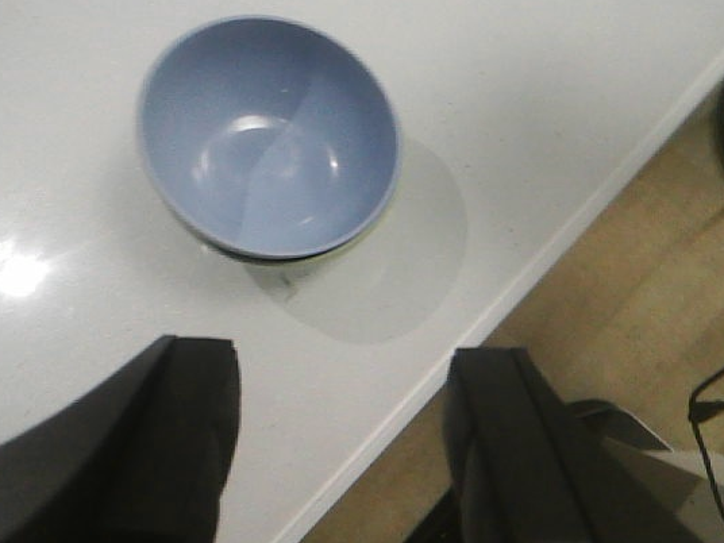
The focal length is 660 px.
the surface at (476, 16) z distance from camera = 43.1 cm.
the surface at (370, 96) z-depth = 34.8 cm.
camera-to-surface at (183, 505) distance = 8.0 cm.
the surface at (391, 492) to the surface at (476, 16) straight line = 80.5 cm.
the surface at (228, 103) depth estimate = 37.2 cm.
